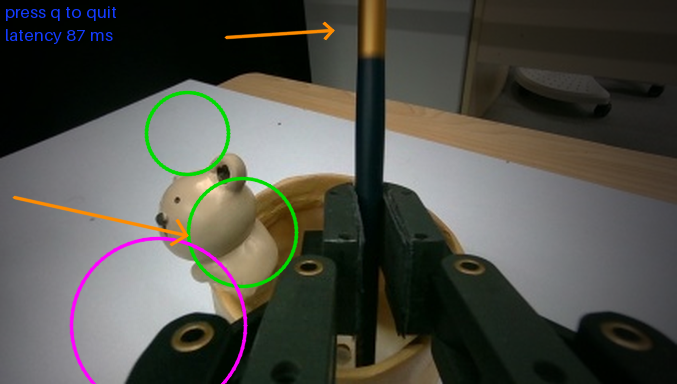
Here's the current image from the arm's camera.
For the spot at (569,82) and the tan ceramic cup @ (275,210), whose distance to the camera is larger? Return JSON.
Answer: {"answer": "spot at (569,82)"}
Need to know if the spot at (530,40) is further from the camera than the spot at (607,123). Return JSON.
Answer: {"answer": false}
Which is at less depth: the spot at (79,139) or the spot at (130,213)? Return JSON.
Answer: {"answer": "spot at (130,213)"}
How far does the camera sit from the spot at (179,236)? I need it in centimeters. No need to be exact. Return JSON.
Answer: {"answer_cm": 9}
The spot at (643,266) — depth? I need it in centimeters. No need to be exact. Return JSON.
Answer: {"answer_cm": 18}
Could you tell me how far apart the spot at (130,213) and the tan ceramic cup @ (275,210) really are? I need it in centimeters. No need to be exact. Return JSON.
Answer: {"answer_cm": 17}
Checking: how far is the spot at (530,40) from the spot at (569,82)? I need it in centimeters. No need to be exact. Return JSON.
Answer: {"answer_cm": 55}
